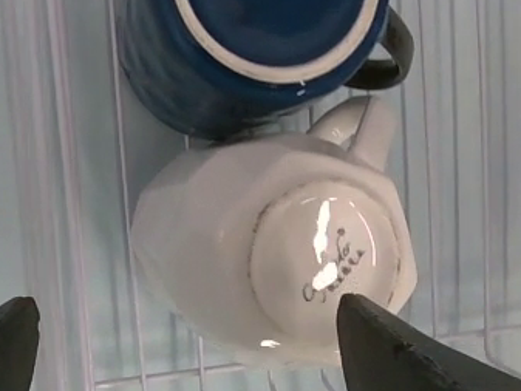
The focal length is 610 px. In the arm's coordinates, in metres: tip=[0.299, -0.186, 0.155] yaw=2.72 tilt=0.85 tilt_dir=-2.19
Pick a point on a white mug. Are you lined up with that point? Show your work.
White mug: pixel (252, 232)
Spot straight below the gripper: (146, 277)
Gap right in the picture ~ 0.020 m
Gap up in the picture ~ 0.019 m
Picture right, in the arm's axes = (cos(yaw), sin(yaw)) = (cos(2.72), sin(2.72)) = (-0.912, 0.409)
Picture up, in the arm's axes = (-sin(yaw), cos(yaw)) = (-0.409, -0.912)
Move = gap right * picture right + gap up * picture up = 0.020 * (-0.912, 0.409) + 0.019 * (-0.409, -0.912) = (-0.026, -0.009) m
Target = tip + move = (0.299, -0.186) + (-0.026, -0.009) = (0.273, -0.195) m
Distance to move = sqrt((-0.026)**2 + (-0.009)**2) = 0.028 m
Lined up (within 0.02 m)? 0.028 >= 0.02, so no
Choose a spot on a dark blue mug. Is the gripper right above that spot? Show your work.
Dark blue mug: pixel (255, 13)
Spot straight below the gripper: (146, 277)
Gap right in the picture ~ 0.030 m
Gap up in the picture ~ 0.086 m
Picture right, in the arm's axes = (cos(yaw), sin(yaw)) = (cos(2.72), sin(2.72)) = (-0.912, 0.409)
Picture up, in the arm's axes = (-sin(yaw), cos(yaw)) = (-0.409, -0.912)
Move = gap right * picture right + gap up * picture up = 0.030 * (-0.912, 0.409) + 0.086 * (-0.409, -0.912) = (-0.063, -0.066) m
Target = tip + move = (0.299, -0.186) + (-0.063, -0.066) = (0.236, -0.252) m
Distance to move = sqrt((-0.063)**2 + (-0.066)**2) = 0.091 m
Lined up (within 0.02 m)? 0.091 >= 0.02, so no
